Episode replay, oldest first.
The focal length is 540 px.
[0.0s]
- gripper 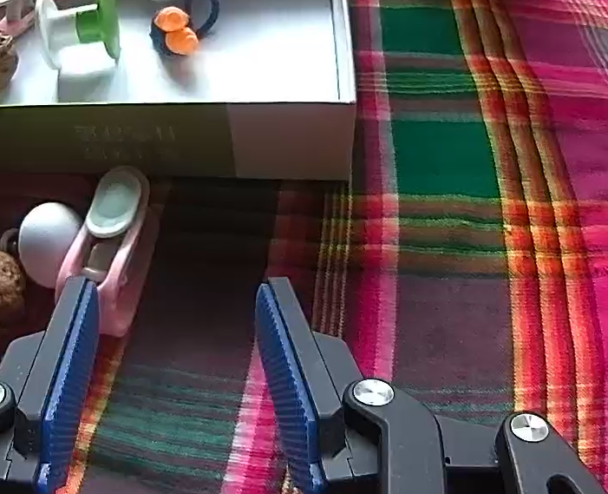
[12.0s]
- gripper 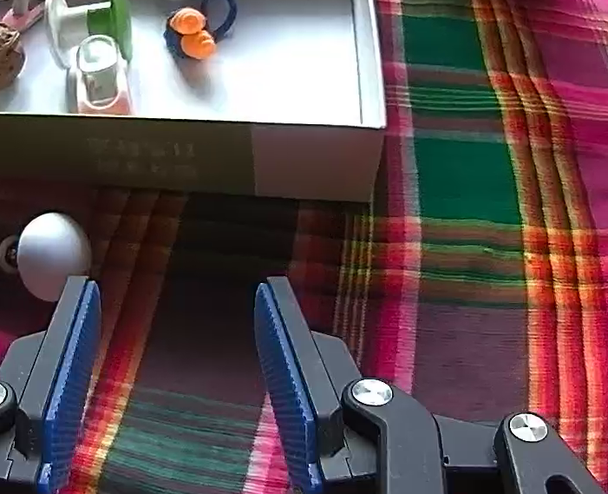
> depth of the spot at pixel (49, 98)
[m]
It's 0.191 metres away.
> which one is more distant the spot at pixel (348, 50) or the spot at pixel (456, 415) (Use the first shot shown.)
The spot at pixel (348, 50) is farther.
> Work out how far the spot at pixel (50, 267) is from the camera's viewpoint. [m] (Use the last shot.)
Approximately 0.134 metres.
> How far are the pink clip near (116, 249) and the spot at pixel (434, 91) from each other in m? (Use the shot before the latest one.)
Estimated: 0.134 metres.
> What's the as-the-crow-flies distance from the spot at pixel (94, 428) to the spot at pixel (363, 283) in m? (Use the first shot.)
Roughly 0.086 metres in a straight line.
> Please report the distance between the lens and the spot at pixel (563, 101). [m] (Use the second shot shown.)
It's 0.200 metres away.
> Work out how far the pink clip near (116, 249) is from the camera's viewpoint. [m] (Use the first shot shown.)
I'd estimate 0.144 metres.
